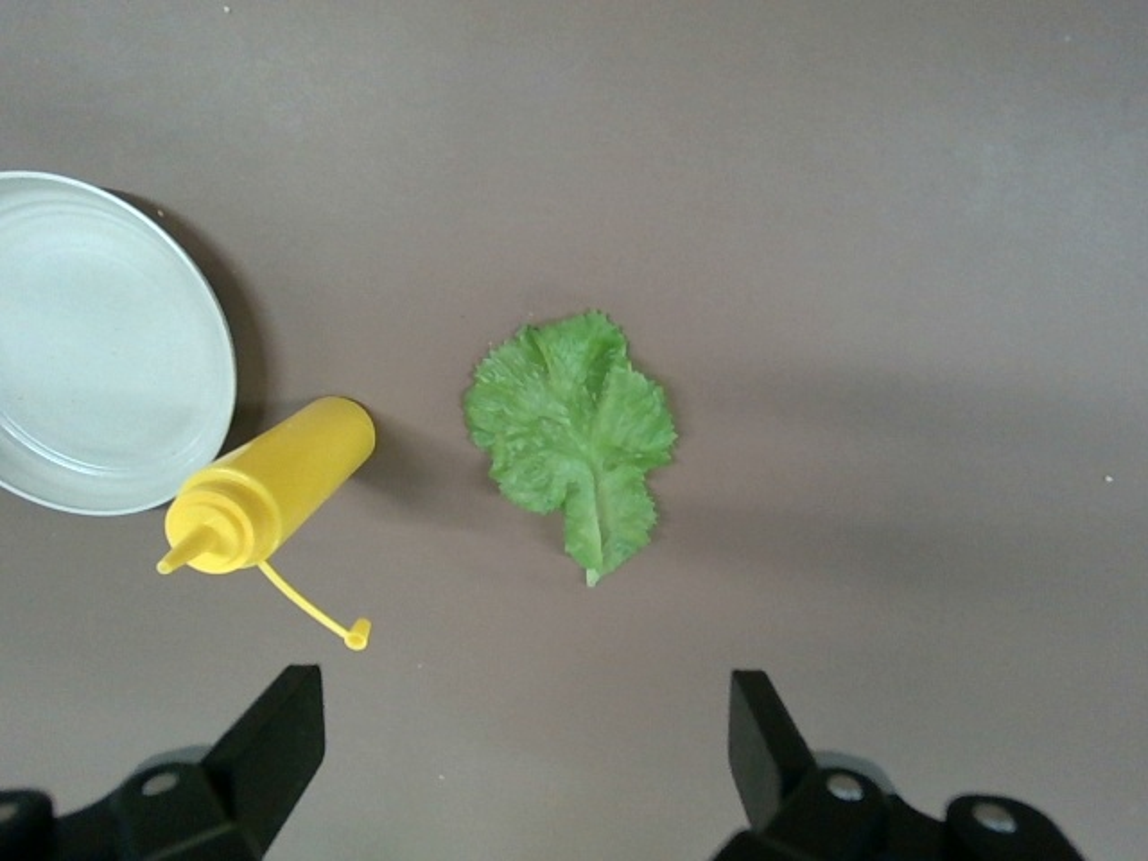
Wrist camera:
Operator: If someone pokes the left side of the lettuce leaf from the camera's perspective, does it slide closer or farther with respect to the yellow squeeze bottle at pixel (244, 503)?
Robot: farther
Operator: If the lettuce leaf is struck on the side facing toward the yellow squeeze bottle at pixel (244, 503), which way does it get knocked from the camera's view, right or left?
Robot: right
